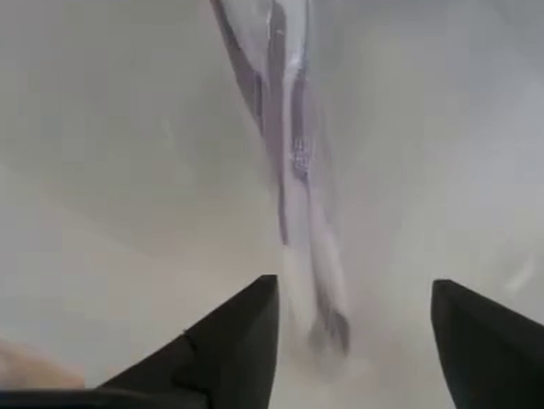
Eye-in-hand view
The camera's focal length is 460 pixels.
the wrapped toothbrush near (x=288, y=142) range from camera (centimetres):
13.3
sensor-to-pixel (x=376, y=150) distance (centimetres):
13.7
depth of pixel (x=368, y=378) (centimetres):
15.9
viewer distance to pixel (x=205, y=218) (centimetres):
14.1
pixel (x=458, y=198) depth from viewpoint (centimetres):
14.8
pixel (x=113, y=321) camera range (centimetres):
15.8
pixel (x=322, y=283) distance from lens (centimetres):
15.4
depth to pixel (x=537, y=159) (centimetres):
14.5
